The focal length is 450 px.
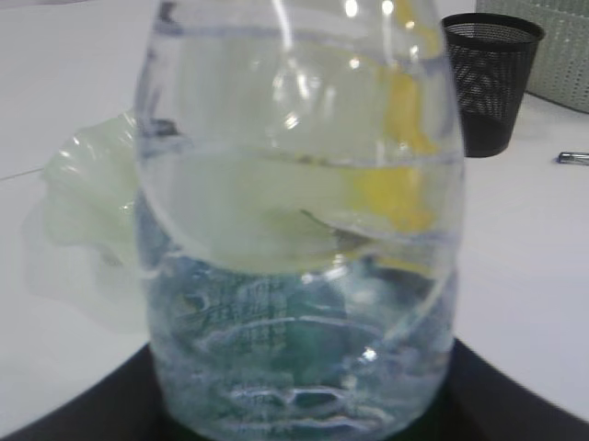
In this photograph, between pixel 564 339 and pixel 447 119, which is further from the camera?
pixel 447 119

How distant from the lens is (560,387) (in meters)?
0.233

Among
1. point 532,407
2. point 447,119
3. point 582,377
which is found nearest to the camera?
point 532,407

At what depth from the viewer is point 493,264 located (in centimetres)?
30.5

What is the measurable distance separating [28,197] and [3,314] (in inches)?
4.92

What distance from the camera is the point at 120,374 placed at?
0.265 feet

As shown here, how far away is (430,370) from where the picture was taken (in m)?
0.084

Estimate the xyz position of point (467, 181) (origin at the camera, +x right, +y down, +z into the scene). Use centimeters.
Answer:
(14.7, -2.0, 38.6)

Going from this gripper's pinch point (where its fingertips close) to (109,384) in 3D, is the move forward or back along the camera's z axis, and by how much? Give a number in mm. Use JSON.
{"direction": "back", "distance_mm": 43}

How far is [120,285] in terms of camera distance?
289mm

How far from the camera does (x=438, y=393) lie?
7.8 cm

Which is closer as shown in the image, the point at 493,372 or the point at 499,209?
the point at 493,372

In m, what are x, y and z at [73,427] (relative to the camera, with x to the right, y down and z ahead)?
(-0.031, 0.031, 0.064)

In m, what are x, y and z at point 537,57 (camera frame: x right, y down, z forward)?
(0.260, -0.160, 0.492)

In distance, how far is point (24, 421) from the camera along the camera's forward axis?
219mm

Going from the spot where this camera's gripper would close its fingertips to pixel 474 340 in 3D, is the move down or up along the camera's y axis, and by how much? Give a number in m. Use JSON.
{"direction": "down", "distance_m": 0.044}

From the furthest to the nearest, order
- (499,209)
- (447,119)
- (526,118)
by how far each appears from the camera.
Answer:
(526,118) → (447,119) → (499,209)

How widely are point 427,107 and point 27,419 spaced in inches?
15.19

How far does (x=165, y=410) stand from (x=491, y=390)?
53 mm

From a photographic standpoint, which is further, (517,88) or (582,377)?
(517,88)

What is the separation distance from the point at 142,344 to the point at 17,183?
21.5 cm

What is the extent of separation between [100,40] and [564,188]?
622 mm

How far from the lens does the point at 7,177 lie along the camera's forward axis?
15.25 inches

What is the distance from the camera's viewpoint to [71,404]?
0.072 meters

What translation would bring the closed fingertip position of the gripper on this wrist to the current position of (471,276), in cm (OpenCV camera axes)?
(11.3, 1.4, 17.6)

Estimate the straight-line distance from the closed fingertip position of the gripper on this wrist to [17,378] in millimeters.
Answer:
196

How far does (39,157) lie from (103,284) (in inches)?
7.38
